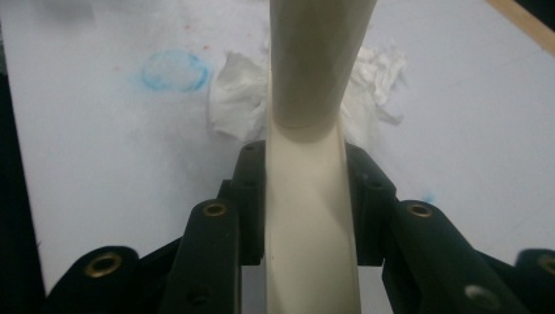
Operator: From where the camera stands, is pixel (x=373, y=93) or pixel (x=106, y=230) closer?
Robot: pixel (x=106, y=230)
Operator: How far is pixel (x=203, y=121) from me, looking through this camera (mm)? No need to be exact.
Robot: 203 mm
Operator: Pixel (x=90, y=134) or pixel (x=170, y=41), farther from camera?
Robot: pixel (x=170, y=41)
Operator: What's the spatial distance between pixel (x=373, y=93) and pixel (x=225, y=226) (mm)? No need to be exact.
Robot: 213 mm
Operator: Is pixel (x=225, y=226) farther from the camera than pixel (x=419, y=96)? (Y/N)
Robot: N
